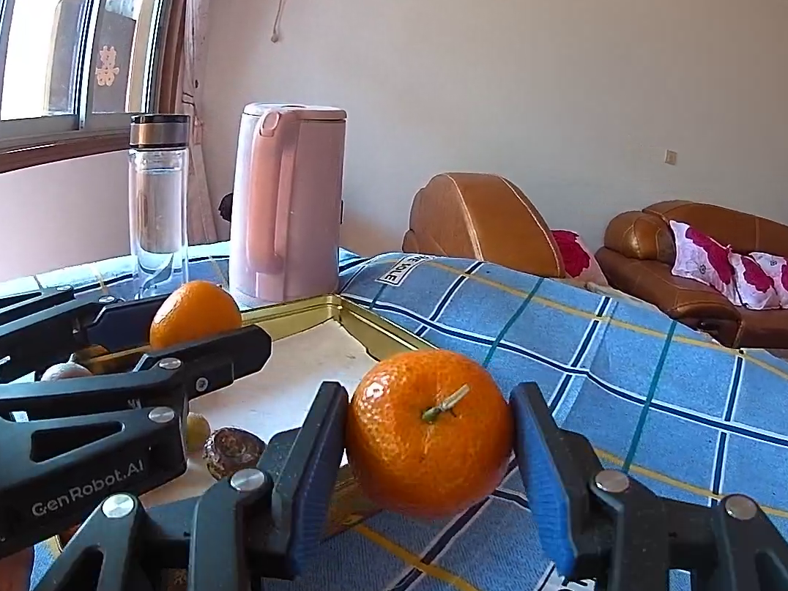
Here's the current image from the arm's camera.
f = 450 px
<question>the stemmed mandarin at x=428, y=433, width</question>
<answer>4 centimeters</answer>
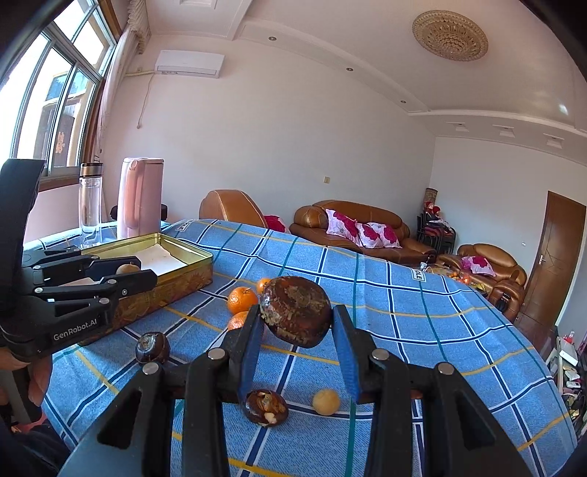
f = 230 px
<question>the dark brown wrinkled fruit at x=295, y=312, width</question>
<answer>4 centimeters</answer>
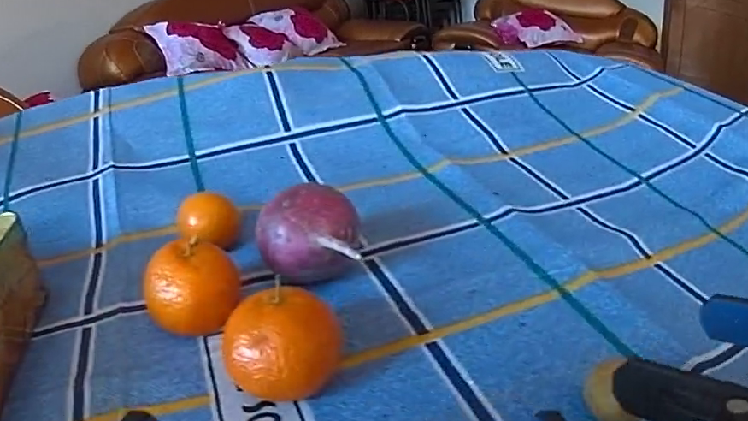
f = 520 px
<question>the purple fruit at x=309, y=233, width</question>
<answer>5 centimeters</answer>
